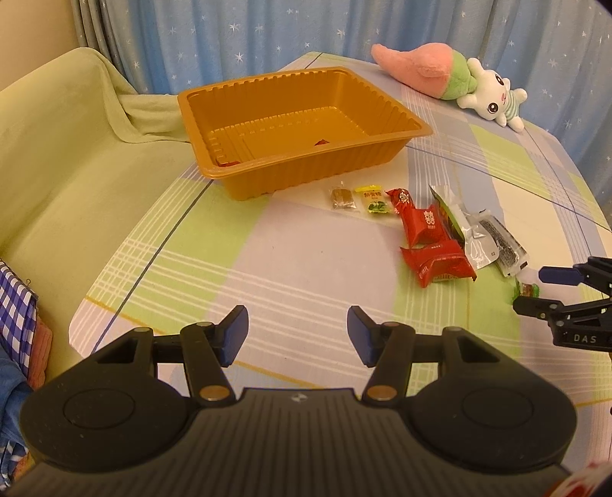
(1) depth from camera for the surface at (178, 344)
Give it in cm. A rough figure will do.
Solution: Depth: 9 cm.
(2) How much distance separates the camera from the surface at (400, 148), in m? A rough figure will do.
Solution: Around 0.33 m.
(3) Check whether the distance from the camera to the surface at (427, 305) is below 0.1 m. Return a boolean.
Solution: false
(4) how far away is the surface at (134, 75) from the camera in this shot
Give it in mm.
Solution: The camera is 882 mm from the surface at (134, 75).
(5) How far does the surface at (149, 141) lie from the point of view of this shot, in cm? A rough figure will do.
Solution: Maybe 94 cm.
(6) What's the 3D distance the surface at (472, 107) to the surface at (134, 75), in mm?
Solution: approx 1196 mm
